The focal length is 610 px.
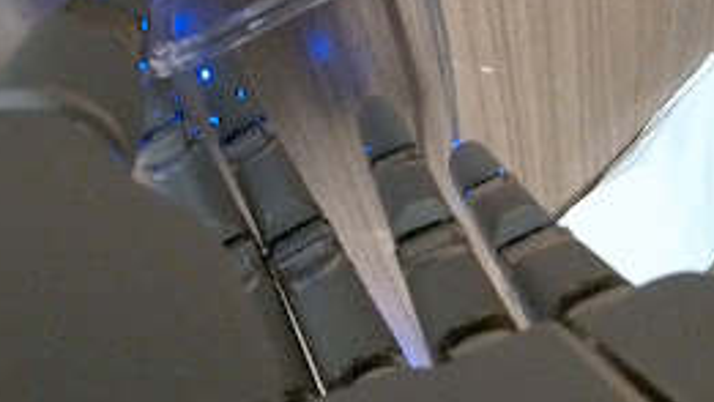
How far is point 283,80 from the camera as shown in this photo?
196mm

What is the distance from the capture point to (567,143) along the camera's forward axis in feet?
0.939

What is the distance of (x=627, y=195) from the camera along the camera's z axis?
0.324m

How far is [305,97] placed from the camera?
20.3 cm

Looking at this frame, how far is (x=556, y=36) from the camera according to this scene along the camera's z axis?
0.805 feet

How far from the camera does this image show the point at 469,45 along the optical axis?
8.89 inches

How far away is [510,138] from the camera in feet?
0.868

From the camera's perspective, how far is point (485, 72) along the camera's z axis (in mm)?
238
